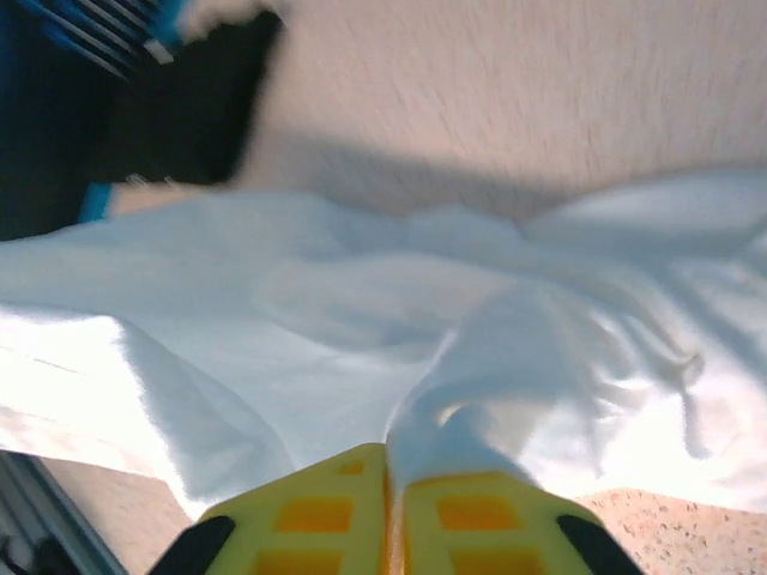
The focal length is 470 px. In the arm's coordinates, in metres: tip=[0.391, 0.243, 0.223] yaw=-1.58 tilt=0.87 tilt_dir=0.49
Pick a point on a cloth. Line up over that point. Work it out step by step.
Cloth: pixel (360, 312)
Where the gripper would land: (562, 440)
Gap right in the image ≈ -0.127 m
Gap up in the image ≈ 0.085 m
Image right, in the arm's axes = (cos(yaw), sin(yaw)) = (cos(-1.58), sin(-1.58)) = (-0.009, -1.000)
Image up, in the arm's axes = (-sin(yaw), cos(yaw)) = (1.000, -0.009)
Move = gap right × image right + gap up × image up = -0.127 × (-0.009, -1.000) + 0.085 × (1.000, -0.009) = (0.086, 0.126) m
Target = tip + move = (0.391, 0.243) + (0.086, 0.126) = (0.477, 0.369) m
Length of the move = √(0.086² + 0.126²) = 0.153 m
Lined up to begin with (within 0.02 m)? 0.153 ≥ 0.02, so no
